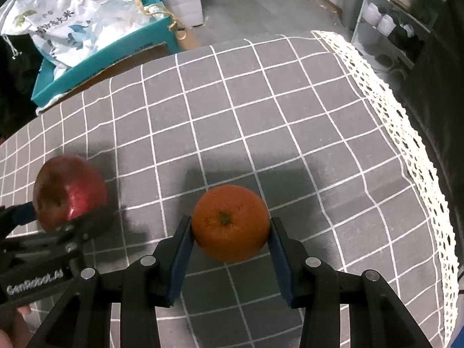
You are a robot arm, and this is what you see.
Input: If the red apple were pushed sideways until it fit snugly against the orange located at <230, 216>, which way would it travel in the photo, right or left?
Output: right
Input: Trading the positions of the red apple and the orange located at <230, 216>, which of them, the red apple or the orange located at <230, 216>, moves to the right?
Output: the red apple
